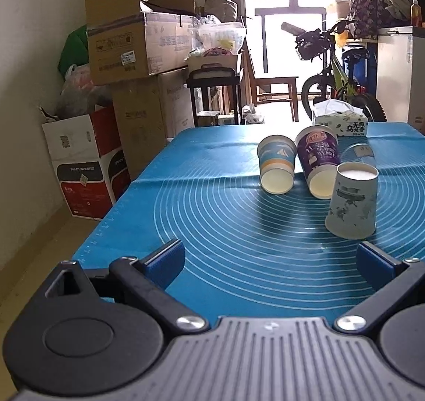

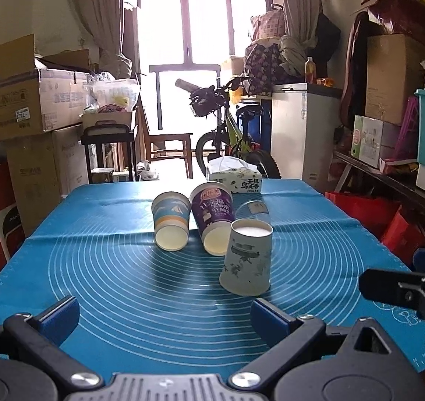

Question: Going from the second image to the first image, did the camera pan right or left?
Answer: Left

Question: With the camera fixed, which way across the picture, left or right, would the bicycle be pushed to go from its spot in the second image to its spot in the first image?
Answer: Right

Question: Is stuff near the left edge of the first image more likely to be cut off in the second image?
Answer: Yes

